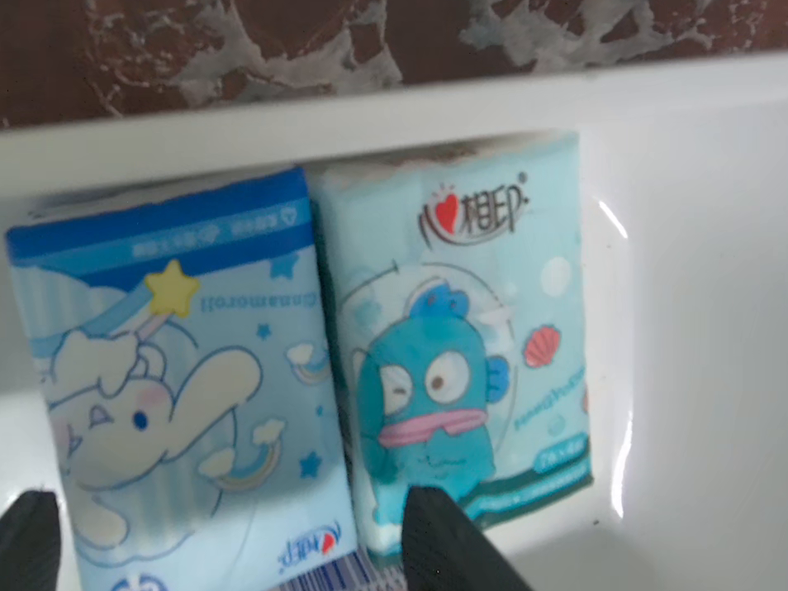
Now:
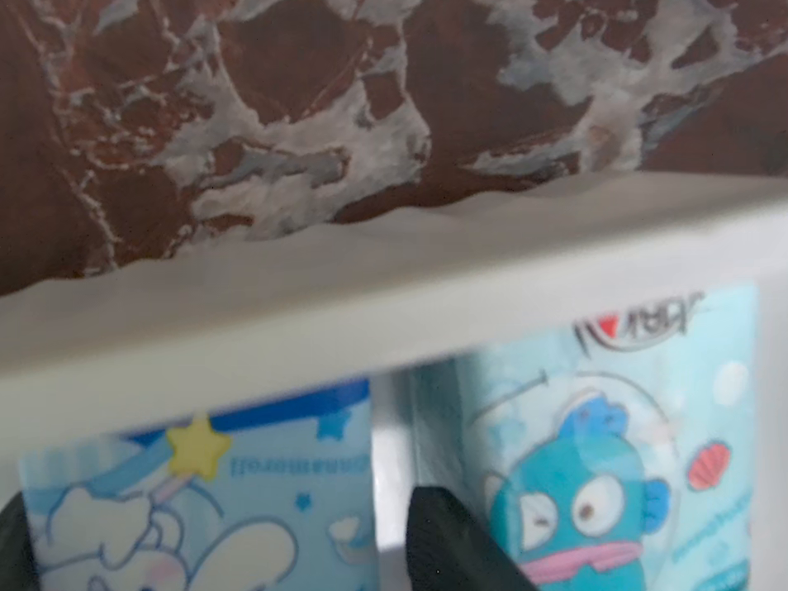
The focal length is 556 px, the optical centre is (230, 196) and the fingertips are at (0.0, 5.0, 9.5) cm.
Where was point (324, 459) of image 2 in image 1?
[278, 295]
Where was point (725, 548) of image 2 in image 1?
[562, 420]
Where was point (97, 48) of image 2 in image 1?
out of view
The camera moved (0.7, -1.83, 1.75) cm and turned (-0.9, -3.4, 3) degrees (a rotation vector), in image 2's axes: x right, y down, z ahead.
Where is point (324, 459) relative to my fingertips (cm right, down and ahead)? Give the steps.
Match in image 1: (278, 295)
Lens distortion: small
With the camera's turn undone = (278, 295) rotated by (0.9, 3.4, -3) degrees = (316, 283)
Disparity in y = 283 - 459 = -176 px
Pixels from centre = 283 - 196 = 87 px
Depth = (focal length × move down - pixels from centre × move ahead) / disparity = (556 × (-1.83) - 87 × 1.75) / (-176) = (-1017.48 - 152.25) / (-176) = -1169.73 / (-176) = 6.6 cm
Right of the camera ≈ 1.1 cm
Down from the camera ≈ 2.9 cm
Offset = (right, down, depth) - fingertips = (1.1, 2.9, 6.6) - (0.0, 5.0, 9.5) = (1.1, -2.1, -2.9) cm
If I closed now, would that point be between the fingertips? no
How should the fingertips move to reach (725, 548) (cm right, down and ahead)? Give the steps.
Match in image 1: (562, 420)
Lens distortion: small
With the camera's turn undone = (562, 420) rotated by (0.9, 3.4, -3) degrees = (618, 399)
Disparity in y = 399 - 548 = -149 px
Pixels from centre = 399 - 196 = 203 px
Depth = (focal length × move down - pixels from centre × move ahead) / disparity = (556 × (-1.83) - 203 × 1.75) / (-149) = (-1017.48 - 355.25) / (-149) = -1372.73 / (-149) = 9.2 cm
Right of the camera ≈ 8.2 cm
Down from the camera ≈ 5.5 cm
Offset = (right, down, depth) - fingertips = (8.2, 5.5, 9.2) - (0.0, 5.0, 9.5) = (8.2, 0.5, -0.3) cm
If I closed now, would that point be between the fingertips? no
